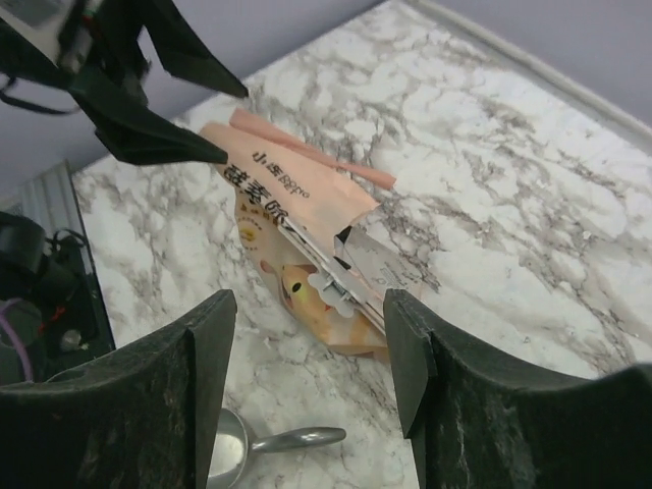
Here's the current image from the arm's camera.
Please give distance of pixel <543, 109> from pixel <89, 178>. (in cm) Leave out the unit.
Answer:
74.8
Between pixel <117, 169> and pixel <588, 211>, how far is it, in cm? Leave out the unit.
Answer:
72.4
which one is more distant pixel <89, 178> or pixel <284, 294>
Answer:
pixel <89, 178>
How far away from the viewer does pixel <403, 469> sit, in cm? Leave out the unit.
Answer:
38.3
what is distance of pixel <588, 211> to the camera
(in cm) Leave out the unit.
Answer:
47.8
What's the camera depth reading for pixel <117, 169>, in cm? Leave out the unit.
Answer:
70.0
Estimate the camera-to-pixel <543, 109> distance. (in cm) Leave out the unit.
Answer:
57.2
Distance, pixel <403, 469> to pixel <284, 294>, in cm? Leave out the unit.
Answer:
20.3
